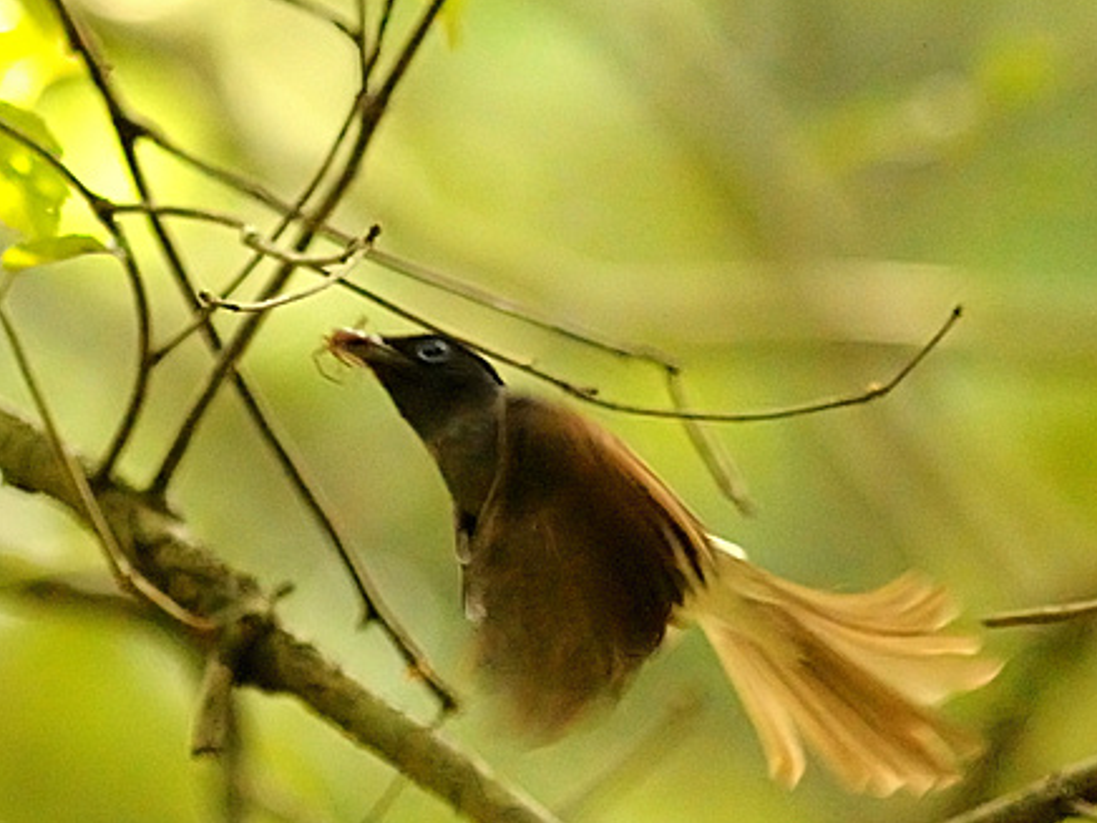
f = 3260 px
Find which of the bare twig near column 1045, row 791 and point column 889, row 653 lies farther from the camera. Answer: Point column 889, row 653.
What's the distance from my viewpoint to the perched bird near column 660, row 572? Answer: ~74.6 cm.
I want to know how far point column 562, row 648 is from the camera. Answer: ~74.4 cm.
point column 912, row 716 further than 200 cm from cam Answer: No.
